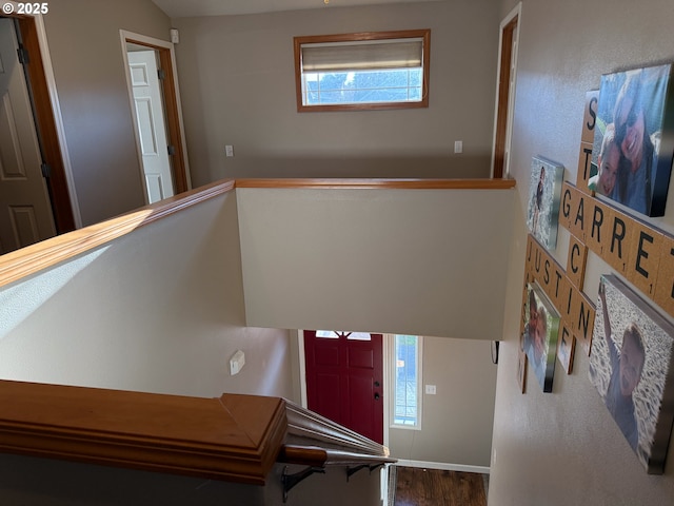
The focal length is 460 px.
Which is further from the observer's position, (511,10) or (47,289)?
(511,10)

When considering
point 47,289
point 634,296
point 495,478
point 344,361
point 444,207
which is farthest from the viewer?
point 344,361

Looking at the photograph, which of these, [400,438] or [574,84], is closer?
[574,84]

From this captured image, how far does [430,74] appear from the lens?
4023 millimetres

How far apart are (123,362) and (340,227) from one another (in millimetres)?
1674

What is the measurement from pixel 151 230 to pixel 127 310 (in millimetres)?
409

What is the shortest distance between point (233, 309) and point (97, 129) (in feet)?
5.77

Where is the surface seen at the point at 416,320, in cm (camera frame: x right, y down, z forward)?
(58, 50, 337)

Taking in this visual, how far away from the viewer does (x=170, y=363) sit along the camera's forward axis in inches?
97.3

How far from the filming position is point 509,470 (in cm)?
315

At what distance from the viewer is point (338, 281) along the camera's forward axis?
338 cm

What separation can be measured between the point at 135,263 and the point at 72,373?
57 centimetres

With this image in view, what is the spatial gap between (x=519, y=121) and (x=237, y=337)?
8.06 feet

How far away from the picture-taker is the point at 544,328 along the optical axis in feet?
7.04

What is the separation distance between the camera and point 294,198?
128 inches

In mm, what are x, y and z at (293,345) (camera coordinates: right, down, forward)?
(-520, 1096, 5461)

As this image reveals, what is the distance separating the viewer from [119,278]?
205 cm

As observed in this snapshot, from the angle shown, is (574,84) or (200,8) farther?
(200,8)

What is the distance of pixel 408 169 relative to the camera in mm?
4305

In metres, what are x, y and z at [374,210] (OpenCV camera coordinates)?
(0.26, -0.29, 3.16)

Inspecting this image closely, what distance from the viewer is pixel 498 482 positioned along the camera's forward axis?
3605 mm

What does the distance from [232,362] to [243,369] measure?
37 cm

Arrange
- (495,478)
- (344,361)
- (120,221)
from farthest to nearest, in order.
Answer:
(344,361), (495,478), (120,221)
